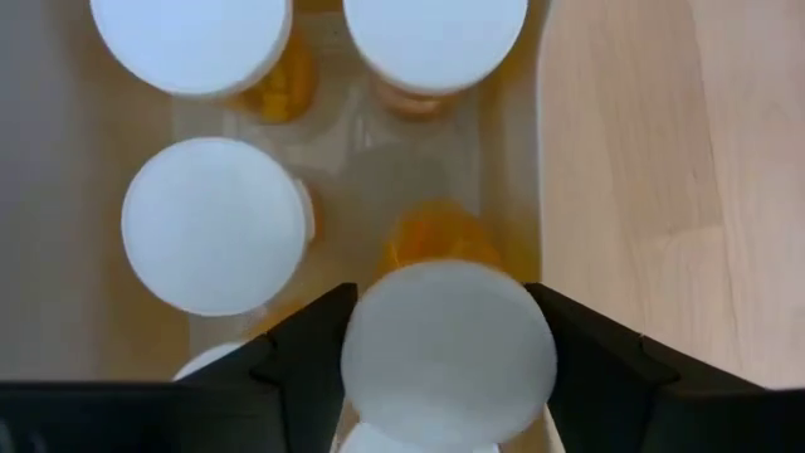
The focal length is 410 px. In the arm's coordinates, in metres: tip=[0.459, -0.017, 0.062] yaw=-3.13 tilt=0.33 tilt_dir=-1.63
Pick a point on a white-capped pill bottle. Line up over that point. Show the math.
White-capped pill bottle: pixel (449, 349)
Going straight down, the gripper lands at: (444, 301)
Gap right in the image ≈ -0.003 m
Gap up in the image ≈ -0.003 m
Image right, in the arm's axes = (cos(yaw), sin(yaw)) = (cos(-3.13), sin(-3.13)) = (-1.000, -0.012)
Image up, in the arm's axes = (-sin(yaw), cos(yaw)) = (0.012, -1.000)
Move = gap right × image right + gap up × image up = -0.003 × (-1.000, -0.012) + (-0.003) × (0.012, -1.000) = (0.003, 0.003) m
New position = tip + move = (0.459, -0.017) + (0.003, 0.003) = (0.462, -0.014) m
Length of the move = √(0.003² + 0.003²) = 0.004 m
Already lined up (within 0.02 m)? 0.004 < 0.02, so yes
